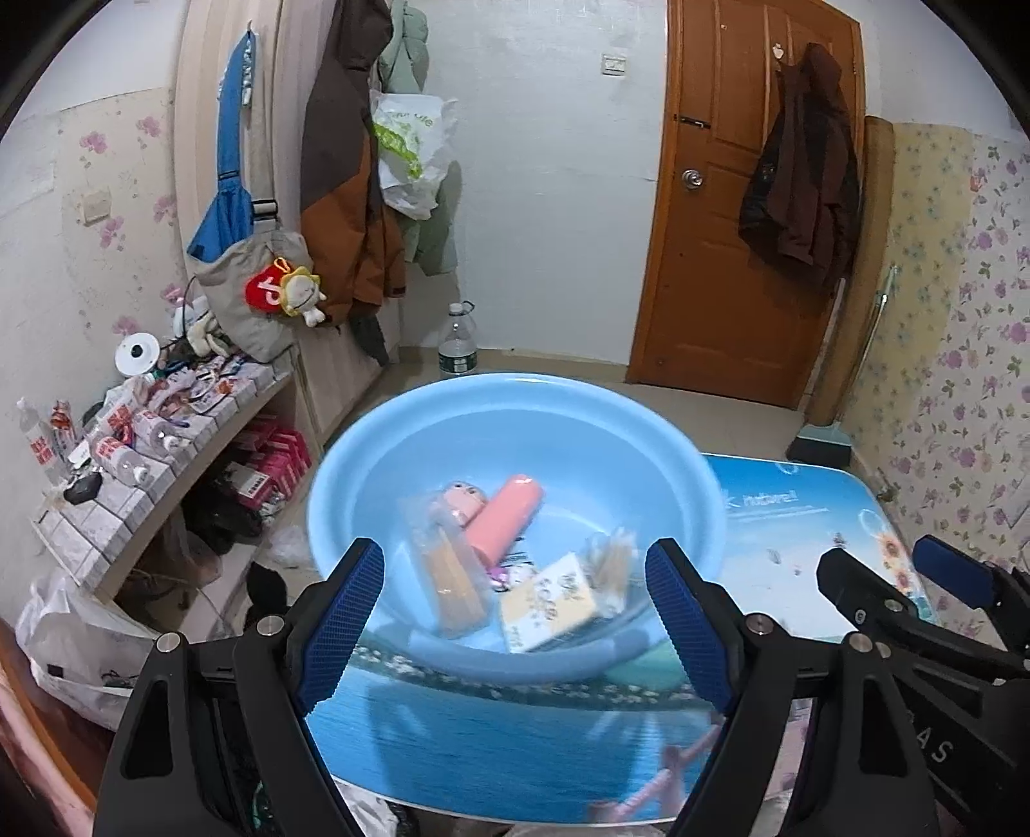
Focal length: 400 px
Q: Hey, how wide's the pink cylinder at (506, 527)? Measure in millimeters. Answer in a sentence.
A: The pink cylinder at (506, 527) is roughly 35 mm across.
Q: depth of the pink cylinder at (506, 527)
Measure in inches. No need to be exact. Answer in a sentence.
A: The distance from the camera to the pink cylinder at (506, 527) is 11 in.
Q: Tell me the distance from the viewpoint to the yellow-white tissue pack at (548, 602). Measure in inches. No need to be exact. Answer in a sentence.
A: The distance from the camera to the yellow-white tissue pack at (548, 602) is 9 in.
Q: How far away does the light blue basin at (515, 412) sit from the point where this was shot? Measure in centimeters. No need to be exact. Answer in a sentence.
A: Along the camera's viewing axis, the light blue basin at (515, 412) is 34 cm out.
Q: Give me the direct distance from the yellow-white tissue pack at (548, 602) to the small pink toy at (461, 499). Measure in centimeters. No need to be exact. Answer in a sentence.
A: The 3D distance between the yellow-white tissue pack at (548, 602) and the small pink toy at (461, 499) comes to 12 cm.
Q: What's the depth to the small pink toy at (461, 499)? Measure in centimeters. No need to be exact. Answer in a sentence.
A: From where the picture was taken, the small pink toy at (461, 499) is about 31 cm away.
